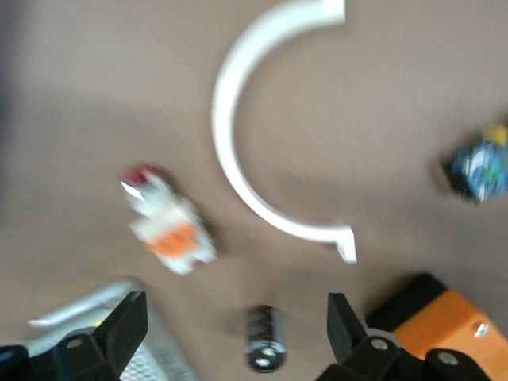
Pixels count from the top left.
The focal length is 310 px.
Query: What's the forward offset of the capacitor from the fingertips along the tool axis?
1) 0.4 in
2) 2.0 in
3) 4.4 in
4) 0.9 in
Result: 2
Query: what move, relative to the hand itself, reaches the white curved bracket
1) right: 1.3 in, down: 6.6 in, forward: 1.6 in
2) right: 1.3 in, up: 6.6 in, forward: 1.6 in
3) left: 1.3 in, up: 6.6 in, forward: 1.6 in
4) left: 1.3 in, down: 6.6 in, forward: 1.6 in
Result: 2
Query: How do I reposition the tool tip sideways and up or down so it's aimed at the capacitor?
1) right: 0.7 in, down: 2.1 in
2) right: 0.7 in, up: 2.1 in
Result: 1
